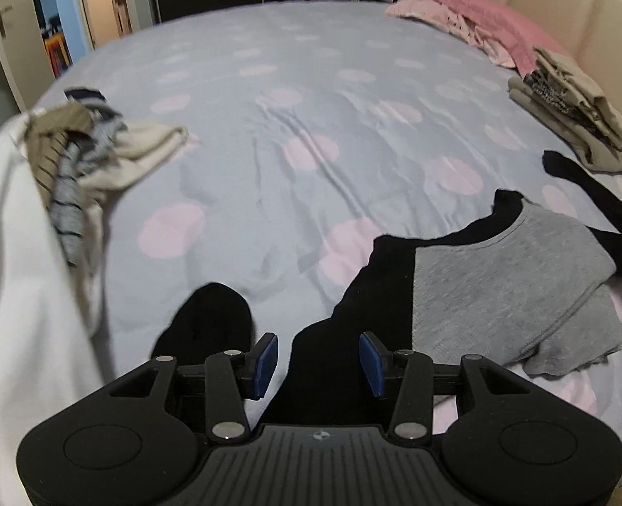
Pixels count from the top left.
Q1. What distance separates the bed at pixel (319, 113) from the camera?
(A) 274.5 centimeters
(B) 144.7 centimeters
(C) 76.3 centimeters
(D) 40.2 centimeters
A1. D

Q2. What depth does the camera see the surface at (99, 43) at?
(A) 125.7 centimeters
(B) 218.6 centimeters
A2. B

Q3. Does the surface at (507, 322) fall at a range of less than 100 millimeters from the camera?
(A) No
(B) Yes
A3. A

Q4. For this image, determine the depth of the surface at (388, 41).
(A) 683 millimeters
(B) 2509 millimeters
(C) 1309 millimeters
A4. A

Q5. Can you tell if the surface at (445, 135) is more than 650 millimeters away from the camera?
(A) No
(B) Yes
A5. A

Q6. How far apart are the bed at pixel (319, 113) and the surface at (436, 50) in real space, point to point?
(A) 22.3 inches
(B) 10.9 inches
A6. A

